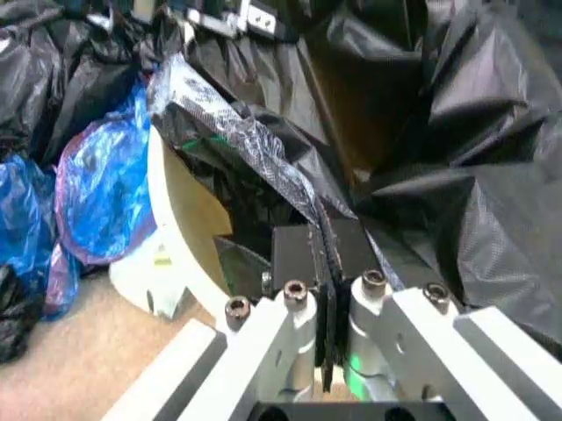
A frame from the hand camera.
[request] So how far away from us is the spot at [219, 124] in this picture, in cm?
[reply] Approximately 14 cm.
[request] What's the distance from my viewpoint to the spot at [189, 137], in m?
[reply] 0.15 m, roughly.
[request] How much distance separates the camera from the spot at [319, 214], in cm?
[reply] Looks like 13 cm.
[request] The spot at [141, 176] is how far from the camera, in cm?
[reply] Estimated at 56 cm.
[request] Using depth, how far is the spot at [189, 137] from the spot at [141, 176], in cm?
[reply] Close to 46 cm.
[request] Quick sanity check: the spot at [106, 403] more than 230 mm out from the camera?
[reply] Yes.
